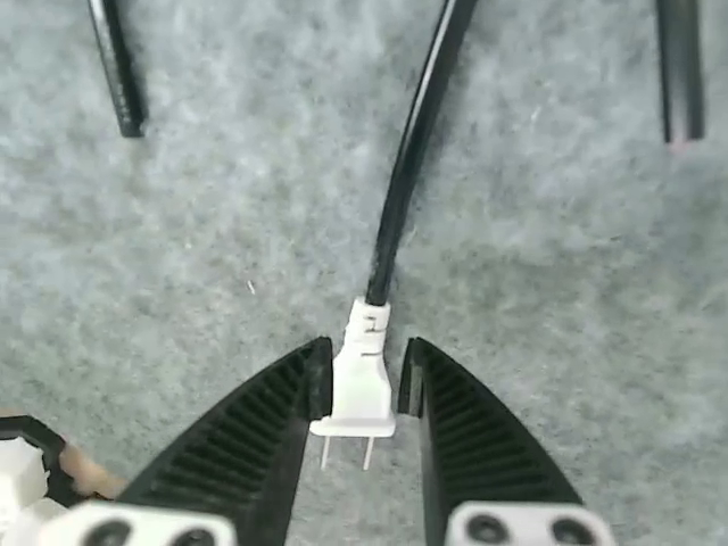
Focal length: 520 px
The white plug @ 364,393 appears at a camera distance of 145 millimetres.
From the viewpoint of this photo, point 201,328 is 147 millimetres away.
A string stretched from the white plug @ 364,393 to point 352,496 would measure 57 millimetres.
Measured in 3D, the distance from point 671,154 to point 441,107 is 50 millimetres.
